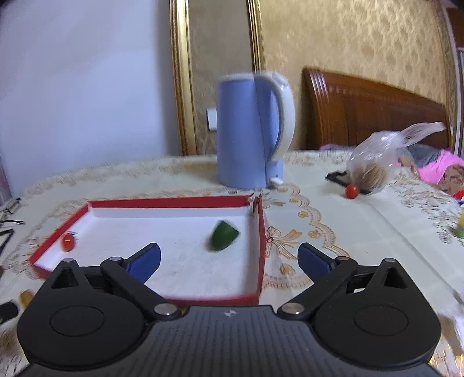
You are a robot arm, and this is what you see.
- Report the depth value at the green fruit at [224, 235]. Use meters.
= 0.269
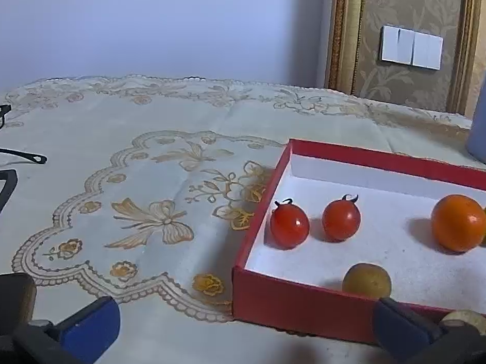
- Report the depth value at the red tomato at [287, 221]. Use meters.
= 0.239
